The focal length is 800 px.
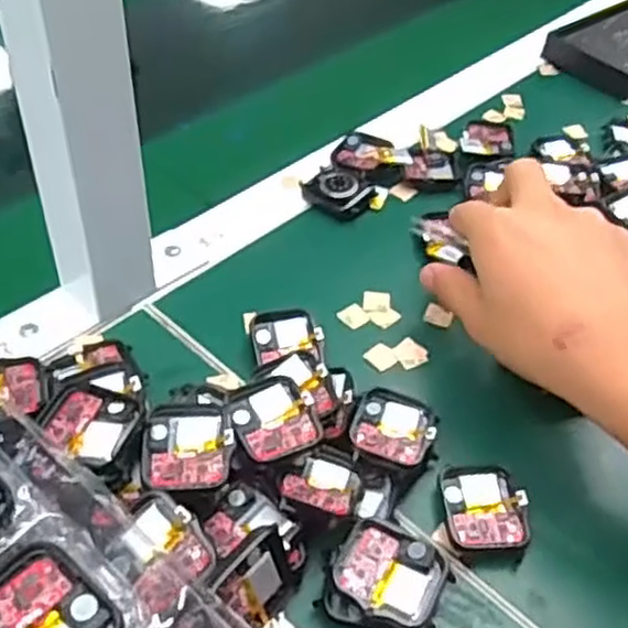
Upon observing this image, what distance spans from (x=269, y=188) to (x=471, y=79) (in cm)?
24.5

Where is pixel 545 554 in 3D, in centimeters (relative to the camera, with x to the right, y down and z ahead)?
(10.6, 11.0, 37.2)

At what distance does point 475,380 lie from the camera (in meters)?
0.439

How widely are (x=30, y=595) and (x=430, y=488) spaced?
0.201 metres

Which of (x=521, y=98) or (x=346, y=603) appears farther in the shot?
(x=521, y=98)

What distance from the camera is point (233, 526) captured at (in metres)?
0.344

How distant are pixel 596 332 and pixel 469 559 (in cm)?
11.5

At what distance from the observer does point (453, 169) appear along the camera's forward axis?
1.840ft

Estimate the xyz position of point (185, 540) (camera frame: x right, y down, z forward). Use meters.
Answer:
(-0.051, 0.089, 0.319)

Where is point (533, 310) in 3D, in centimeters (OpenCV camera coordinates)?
(9.8, -0.2, 35.5)

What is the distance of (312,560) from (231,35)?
78.34 inches

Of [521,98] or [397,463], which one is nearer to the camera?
[397,463]

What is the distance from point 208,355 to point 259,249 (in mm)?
95

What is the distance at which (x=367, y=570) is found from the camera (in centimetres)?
33.5

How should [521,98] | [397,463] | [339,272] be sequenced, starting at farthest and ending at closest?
[521,98] > [339,272] > [397,463]

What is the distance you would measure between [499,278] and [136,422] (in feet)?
0.579

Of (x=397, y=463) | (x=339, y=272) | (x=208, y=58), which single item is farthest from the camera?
(x=208, y=58)

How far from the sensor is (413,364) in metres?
0.438

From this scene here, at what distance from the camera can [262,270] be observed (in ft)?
1.604

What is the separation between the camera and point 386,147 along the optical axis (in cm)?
56.6

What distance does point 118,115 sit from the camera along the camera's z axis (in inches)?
14.62

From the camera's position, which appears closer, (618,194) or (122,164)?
(122,164)

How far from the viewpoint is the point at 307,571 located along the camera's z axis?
1.135ft
